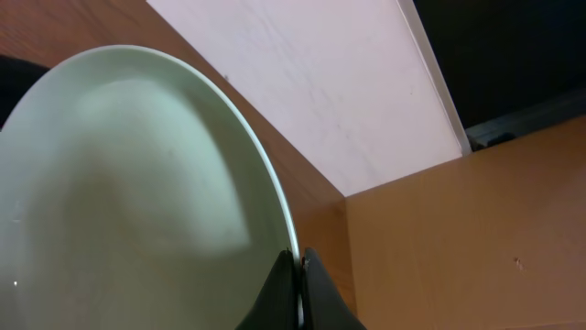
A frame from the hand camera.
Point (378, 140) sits 30 in from the camera.
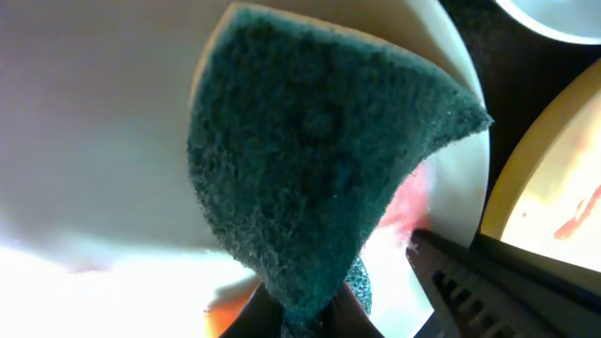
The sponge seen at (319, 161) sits 3 in from the camera.
